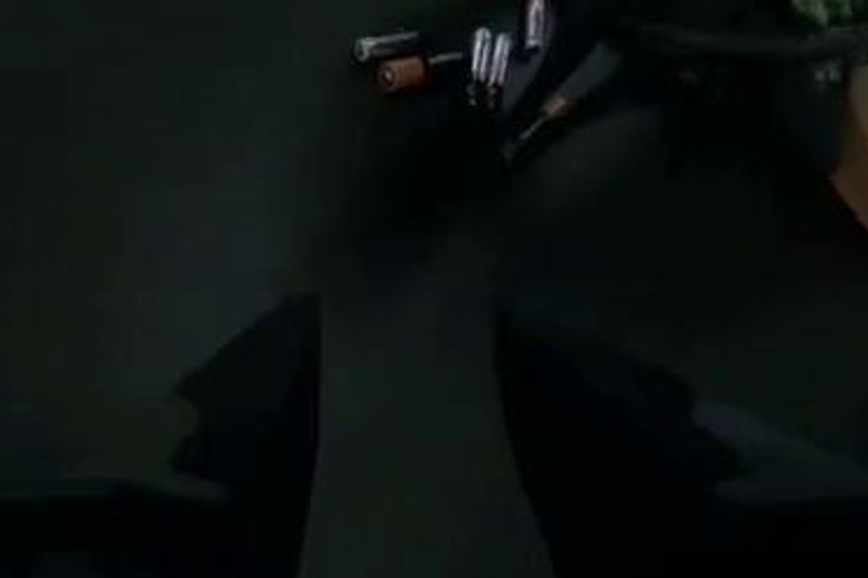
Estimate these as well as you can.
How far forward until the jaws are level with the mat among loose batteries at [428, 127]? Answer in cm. Approx. 25.9 cm
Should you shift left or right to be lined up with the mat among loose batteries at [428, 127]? Right
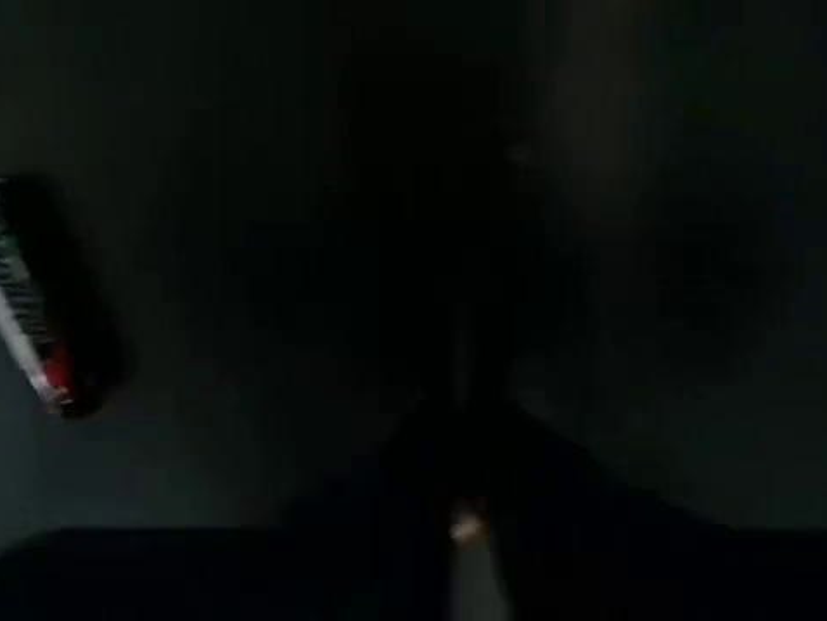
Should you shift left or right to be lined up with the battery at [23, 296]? Left
